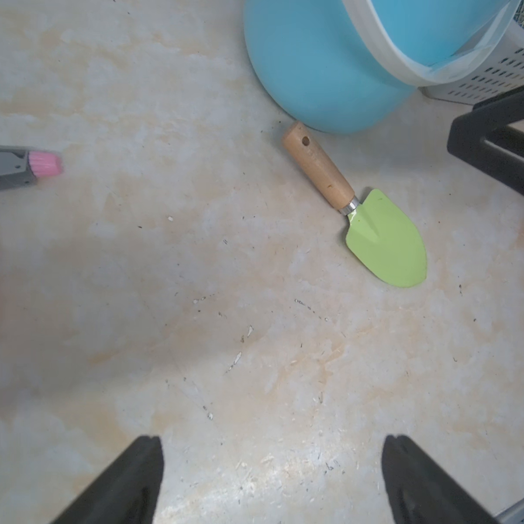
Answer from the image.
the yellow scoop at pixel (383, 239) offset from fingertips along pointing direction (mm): 205
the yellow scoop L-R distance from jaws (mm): 115 right
